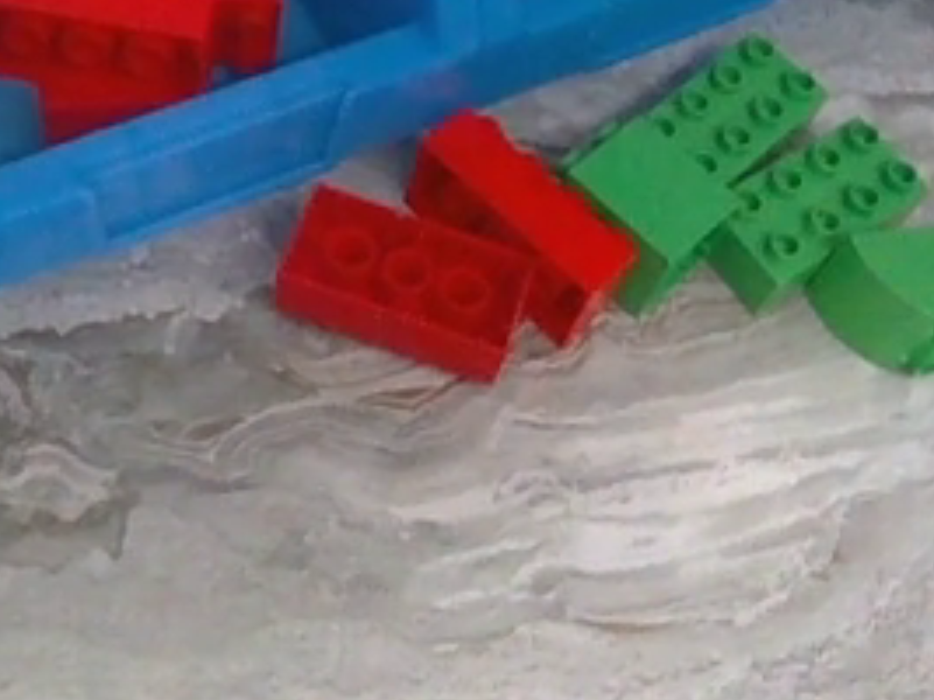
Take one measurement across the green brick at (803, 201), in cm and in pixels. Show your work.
True span: about 3.0 cm
Opposite edges: (777, 161), (835, 248)
Span in the image = sqrt((835 - 777)^2 + (248 - 161)^2) = 105 px
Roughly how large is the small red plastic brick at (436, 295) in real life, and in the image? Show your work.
True span: about 6.4 cm
Opposite edges: (291, 245), (519, 324)
Span in the image = sqrt((519 - 291)^2 + (324 - 245)^2) = 241 px
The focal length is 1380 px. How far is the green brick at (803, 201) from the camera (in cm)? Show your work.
Distance = focal length * true span / span in the image = 1380 * 3.0 / 105 = 39.4 cm
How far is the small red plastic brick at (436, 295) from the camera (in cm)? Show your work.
Distance = focal length * true span / span in the image = 1380 * 6.4 / 241 = 36.6 cm
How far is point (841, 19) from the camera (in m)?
0.457
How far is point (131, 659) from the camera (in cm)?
33.0
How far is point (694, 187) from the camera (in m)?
0.377
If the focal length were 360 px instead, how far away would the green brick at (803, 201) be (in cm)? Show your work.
Distance = focal length * true span / span in the image = 360 * 3.0 / 105 = 10.3 cm
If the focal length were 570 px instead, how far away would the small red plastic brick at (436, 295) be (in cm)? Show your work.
Distance = focal length * true span / span in the image = 570 * 6.4 / 241 = 15.1 cm
